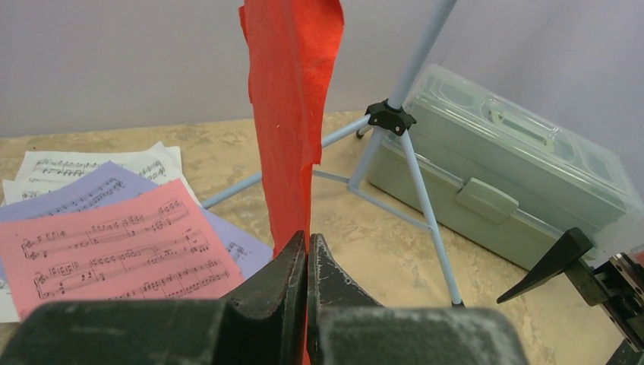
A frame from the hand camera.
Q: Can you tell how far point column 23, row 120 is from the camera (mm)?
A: 492 millimetres
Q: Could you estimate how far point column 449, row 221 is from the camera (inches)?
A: 24.9 inches
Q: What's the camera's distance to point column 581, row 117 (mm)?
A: 664 millimetres
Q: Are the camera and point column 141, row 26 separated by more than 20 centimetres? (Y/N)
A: Y
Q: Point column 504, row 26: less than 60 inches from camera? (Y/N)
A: Y
